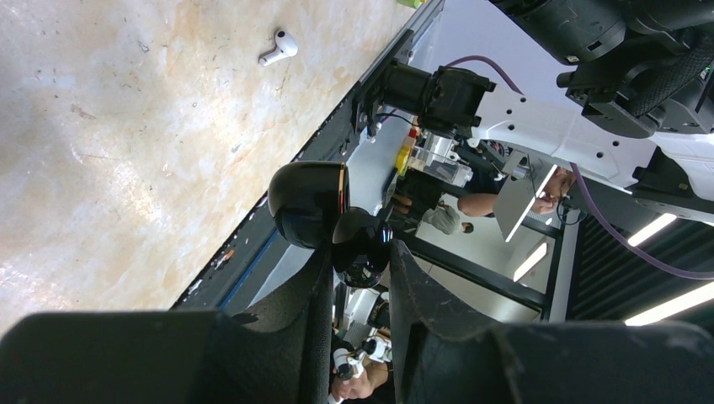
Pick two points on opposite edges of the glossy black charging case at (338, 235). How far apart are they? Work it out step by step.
True size: about 5.5 cm
Endpoints: (288, 164), (374, 285)
Size in the image = sqrt((374 - 288)^2 + (285 - 164)^2) = 148 px
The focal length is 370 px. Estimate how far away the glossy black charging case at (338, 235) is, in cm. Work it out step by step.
Depth = focal length * true size / size in the image = 370 * 5.5 / 148 = 13.8 cm
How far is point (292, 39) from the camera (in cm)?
25.4
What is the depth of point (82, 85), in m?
0.143
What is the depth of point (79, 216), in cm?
16.7
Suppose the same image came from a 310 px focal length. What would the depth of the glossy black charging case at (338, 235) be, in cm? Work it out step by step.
Depth = focal length * true size / size in the image = 310 * 5.5 / 148 = 11.5 cm
